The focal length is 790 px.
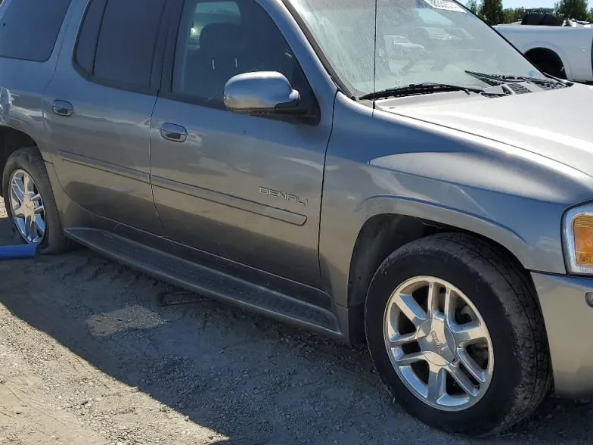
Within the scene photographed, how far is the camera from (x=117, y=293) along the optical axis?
4.89 metres

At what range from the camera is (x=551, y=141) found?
298 centimetres

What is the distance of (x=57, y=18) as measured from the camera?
5.17 m

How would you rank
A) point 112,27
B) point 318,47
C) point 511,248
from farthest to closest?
1. point 112,27
2. point 318,47
3. point 511,248

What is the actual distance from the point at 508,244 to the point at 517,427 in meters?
0.87

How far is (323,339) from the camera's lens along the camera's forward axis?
4171 millimetres

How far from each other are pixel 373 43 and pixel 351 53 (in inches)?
6.2

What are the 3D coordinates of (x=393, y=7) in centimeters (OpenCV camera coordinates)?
(51, -112, 406)

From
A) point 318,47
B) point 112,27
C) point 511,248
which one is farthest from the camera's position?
point 112,27

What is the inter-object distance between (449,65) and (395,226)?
1062 mm

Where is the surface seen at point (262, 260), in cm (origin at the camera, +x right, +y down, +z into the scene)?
(-16, 18, 385)

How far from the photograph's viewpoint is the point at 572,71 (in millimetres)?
13229

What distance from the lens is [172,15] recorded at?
169 inches

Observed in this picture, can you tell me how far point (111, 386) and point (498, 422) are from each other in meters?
1.80

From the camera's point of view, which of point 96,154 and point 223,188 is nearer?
point 223,188

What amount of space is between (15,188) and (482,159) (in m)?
3.84

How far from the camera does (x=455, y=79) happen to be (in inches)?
150

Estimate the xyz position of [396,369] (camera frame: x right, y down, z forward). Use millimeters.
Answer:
(422, 619, 3296)

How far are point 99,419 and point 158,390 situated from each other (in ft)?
1.07

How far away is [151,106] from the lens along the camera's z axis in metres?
4.27

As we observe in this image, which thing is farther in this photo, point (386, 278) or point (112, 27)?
point (112, 27)

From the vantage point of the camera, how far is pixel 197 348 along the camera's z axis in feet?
13.4

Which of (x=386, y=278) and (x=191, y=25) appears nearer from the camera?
(x=386, y=278)
